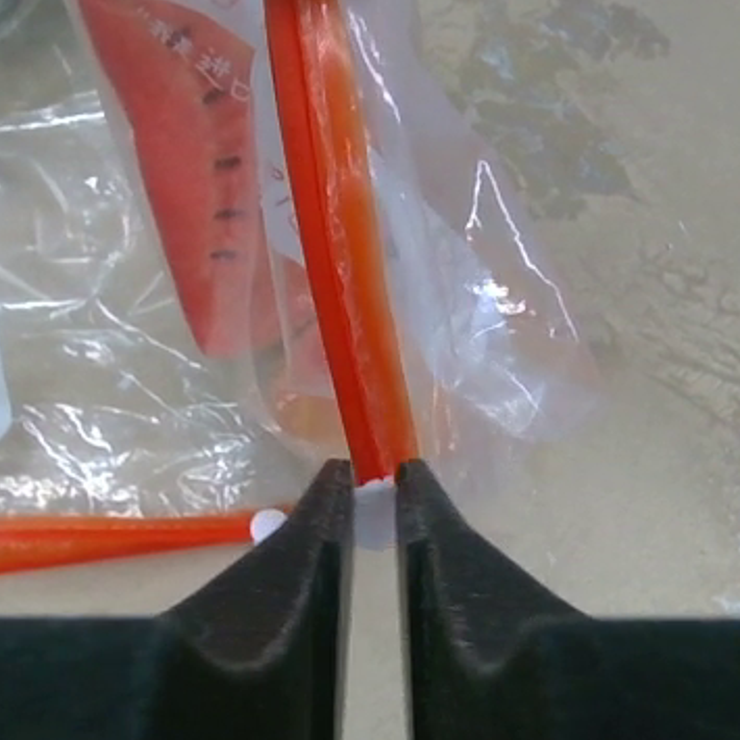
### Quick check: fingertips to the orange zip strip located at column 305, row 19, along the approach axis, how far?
36 mm

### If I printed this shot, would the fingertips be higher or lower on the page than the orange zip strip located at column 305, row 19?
lower

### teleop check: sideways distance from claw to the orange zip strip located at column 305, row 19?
left: 10 mm

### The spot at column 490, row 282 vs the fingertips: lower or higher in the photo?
higher

